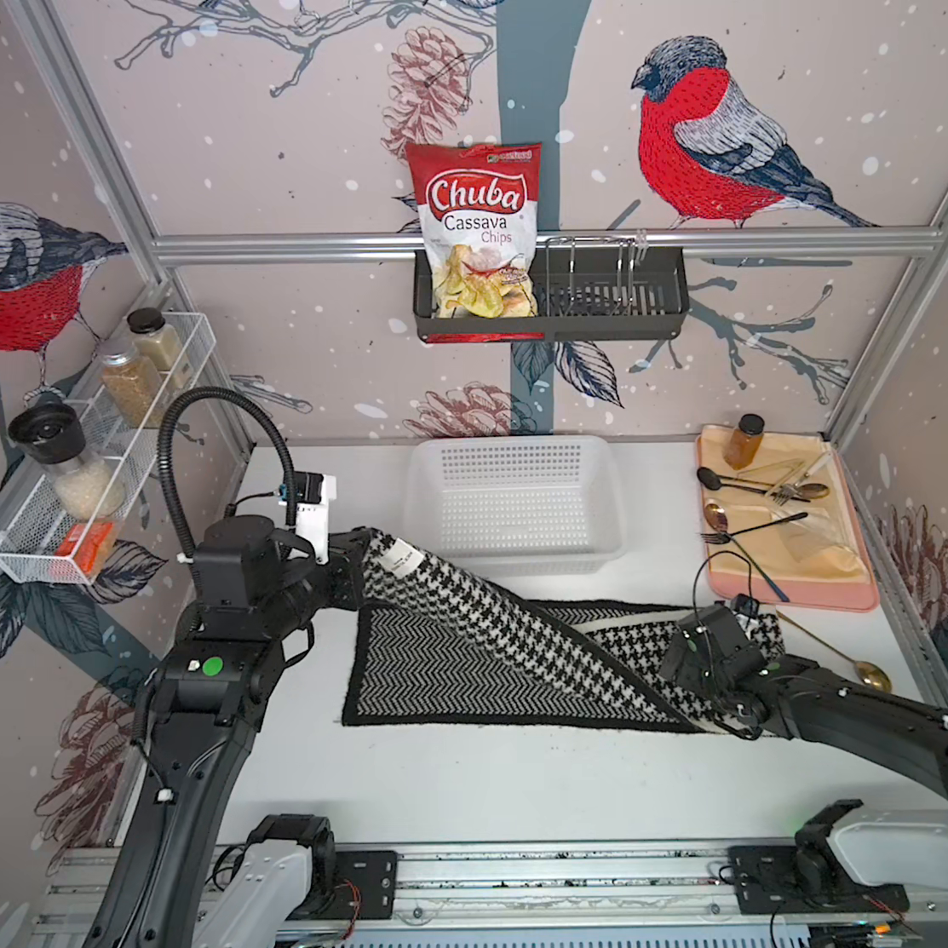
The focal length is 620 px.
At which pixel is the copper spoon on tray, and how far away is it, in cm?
(714, 514), 108.1 cm
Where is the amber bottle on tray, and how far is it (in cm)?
(742, 446), 114.6 cm
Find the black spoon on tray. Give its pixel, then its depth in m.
(707, 478), 1.150 m
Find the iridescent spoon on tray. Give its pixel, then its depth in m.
(807, 488), 1.131 m
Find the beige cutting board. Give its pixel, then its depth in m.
(790, 511), 1.111 m
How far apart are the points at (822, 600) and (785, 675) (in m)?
0.430
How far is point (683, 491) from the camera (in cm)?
117.1
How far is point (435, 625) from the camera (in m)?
0.841
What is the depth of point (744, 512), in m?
1.110
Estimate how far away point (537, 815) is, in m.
0.799
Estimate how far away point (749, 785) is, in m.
0.833
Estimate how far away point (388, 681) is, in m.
0.914
